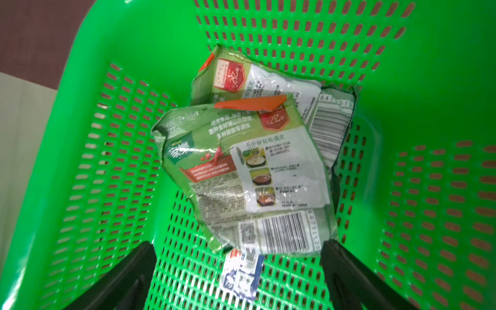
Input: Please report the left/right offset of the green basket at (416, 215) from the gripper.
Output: 4.9 in to the right
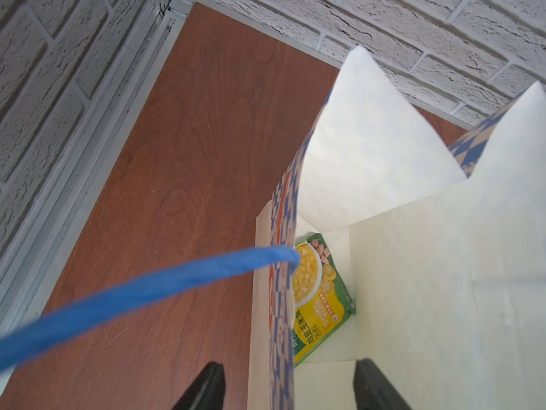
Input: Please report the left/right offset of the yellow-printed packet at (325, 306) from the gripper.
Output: 1.8 in to the right
